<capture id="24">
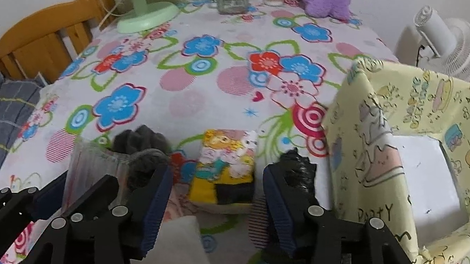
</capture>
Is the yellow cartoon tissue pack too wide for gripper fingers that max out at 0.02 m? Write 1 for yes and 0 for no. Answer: 1
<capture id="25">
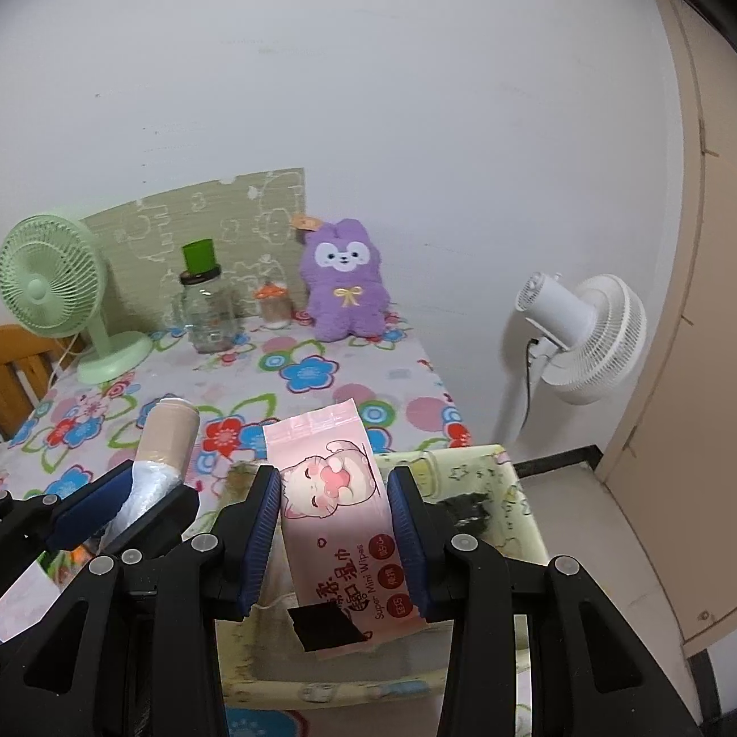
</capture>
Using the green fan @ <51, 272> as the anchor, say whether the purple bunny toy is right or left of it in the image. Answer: right
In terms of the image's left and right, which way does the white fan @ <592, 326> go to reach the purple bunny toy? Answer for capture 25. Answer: left
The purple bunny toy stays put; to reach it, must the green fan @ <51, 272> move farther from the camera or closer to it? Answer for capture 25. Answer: farther
